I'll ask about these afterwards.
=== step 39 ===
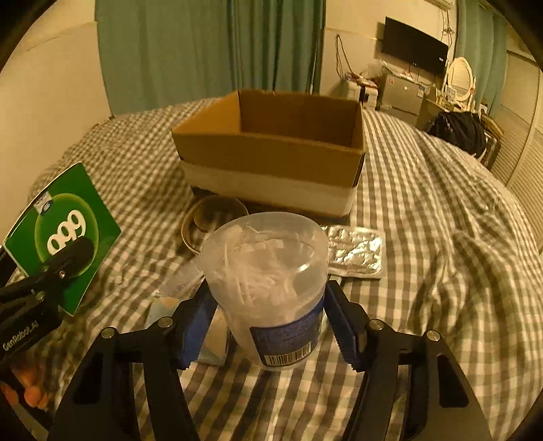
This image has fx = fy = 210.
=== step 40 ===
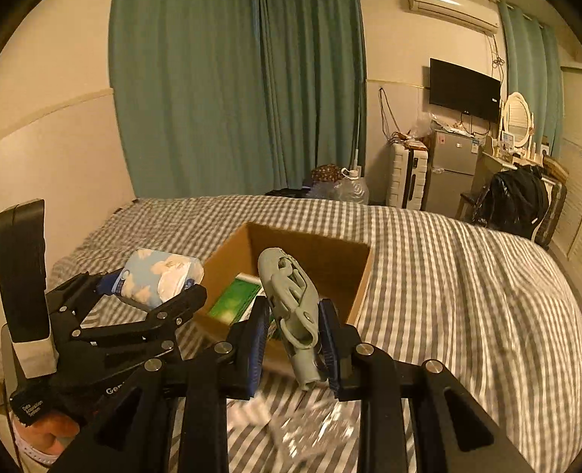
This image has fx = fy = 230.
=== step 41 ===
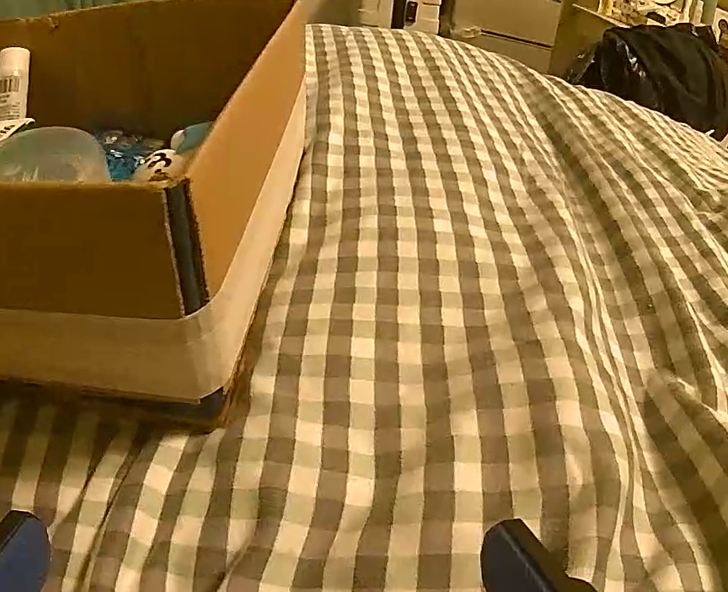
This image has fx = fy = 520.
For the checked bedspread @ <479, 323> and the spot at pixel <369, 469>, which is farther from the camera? The checked bedspread @ <479, 323>.
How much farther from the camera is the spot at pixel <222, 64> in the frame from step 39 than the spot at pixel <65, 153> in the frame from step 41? 1352 millimetres.
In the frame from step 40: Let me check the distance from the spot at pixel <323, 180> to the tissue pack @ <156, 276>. 2090 millimetres.
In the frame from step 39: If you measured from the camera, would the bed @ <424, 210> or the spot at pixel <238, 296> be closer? The spot at pixel <238, 296>.
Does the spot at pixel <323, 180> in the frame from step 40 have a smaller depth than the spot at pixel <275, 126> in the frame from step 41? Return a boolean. False
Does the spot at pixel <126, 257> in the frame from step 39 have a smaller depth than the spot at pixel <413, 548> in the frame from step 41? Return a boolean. False
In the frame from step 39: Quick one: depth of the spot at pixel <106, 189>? 311 millimetres.
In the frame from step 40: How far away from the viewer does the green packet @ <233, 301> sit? 301 millimetres.
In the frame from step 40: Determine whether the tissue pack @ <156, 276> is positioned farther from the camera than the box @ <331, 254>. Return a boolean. False
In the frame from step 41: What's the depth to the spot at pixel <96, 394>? 165 millimetres.
